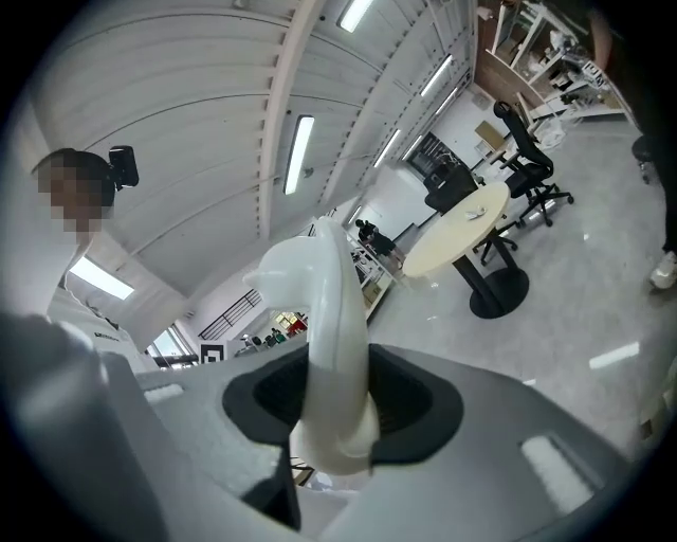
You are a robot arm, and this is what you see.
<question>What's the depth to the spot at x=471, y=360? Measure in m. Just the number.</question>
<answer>0.84</answer>
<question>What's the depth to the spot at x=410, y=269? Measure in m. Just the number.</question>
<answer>1.09</answer>
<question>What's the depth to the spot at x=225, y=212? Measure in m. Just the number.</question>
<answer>1.93</answer>
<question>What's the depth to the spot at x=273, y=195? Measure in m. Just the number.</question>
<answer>2.52</answer>
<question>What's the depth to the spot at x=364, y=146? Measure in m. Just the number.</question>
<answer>3.42</answer>
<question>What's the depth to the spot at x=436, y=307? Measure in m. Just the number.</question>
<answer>1.69</answer>
